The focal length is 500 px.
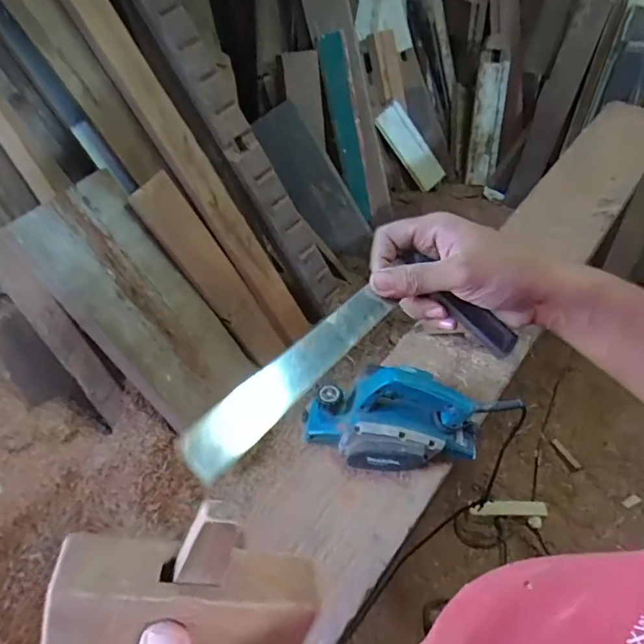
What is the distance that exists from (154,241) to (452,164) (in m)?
1.83

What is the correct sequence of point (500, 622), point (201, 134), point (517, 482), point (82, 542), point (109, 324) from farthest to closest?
1. point (517, 482)
2. point (201, 134)
3. point (109, 324)
4. point (500, 622)
5. point (82, 542)

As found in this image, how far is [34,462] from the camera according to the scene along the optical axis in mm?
1114

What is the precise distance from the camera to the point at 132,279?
3.569 feet

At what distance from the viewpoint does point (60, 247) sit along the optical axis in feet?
3.16

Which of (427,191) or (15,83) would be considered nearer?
(15,83)

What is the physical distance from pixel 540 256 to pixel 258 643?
1021 mm

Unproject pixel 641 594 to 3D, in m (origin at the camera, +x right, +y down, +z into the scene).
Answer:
(0.155, 0.133, 0.245)

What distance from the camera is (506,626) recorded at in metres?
0.29

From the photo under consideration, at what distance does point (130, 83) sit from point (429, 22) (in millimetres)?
1984

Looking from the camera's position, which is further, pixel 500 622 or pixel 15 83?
pixel 15 83

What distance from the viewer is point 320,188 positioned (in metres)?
1.63

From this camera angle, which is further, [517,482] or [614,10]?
[614,10]

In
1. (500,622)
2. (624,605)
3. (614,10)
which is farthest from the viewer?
(614,10)

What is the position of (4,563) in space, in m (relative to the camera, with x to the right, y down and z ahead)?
(-0.656, 0.498, 1.039)

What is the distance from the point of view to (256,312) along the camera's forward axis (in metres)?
1.36

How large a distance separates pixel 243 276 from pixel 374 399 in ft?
2.28

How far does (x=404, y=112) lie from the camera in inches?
87.83

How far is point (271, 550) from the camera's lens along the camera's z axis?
2.274 ft

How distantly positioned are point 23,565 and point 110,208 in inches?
30.60

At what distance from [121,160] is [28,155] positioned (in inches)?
7.12

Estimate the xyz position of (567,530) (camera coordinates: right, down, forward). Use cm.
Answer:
(65.3, 55.4, 134.1)

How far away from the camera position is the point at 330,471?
2.557ft
